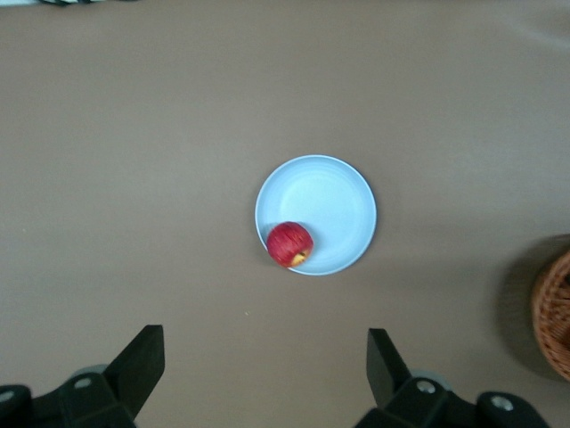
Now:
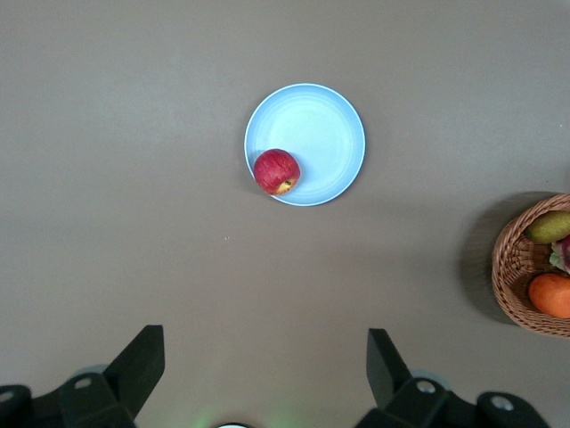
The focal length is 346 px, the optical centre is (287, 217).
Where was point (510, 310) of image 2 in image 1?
[564, 370]
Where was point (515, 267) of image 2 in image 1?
[560, 317]
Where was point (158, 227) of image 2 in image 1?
[178, 308]
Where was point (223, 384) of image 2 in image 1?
out of view
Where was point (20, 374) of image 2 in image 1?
out of view
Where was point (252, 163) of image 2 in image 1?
[265, 238]
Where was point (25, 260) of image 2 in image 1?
[52, 352]
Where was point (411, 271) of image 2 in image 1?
[443, 331]
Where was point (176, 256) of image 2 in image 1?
[198, 336]
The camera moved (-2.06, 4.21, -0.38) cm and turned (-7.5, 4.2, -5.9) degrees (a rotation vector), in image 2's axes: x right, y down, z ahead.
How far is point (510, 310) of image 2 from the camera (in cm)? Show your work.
Same point in image 1: (564, 370)
Lens distortion: small
Without the rotation = (564, 370) rotated by (7.5, -4.2, 5.9) degrees = (499, 336)
Disparity in y = 336 - 310 = 26 px
Pixels from centre = 336 - 217 = 119 px
Depth = (focal length × move down - pixels from centre × move ahead) / disparity = (346 × 4.21 - 119 × (-0.38)) / 26 = (1456.66 - (-45.22)) / 26 = 1501.88 / 26 = 57.8 cm
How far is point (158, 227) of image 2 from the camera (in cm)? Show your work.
Same point in image 1: (178, 308)
Lens distortion: small
Without the rotation = (178, 308) rotated by (7.5, -4.2, 5.9) degrees = (146, 250)
Disparity in y = 250 - 227 = 23 px
Pixels from centre = 250 - 217 = 33 px
Depth = (focal length × move down - pixels from centre × move ahead) / disparity = (346 × 4.21 - 33 × (-0.38)) / 23 = (1456.66 - (-12.54)) / 23 = 1469.2 / 23 = 63.9 cm
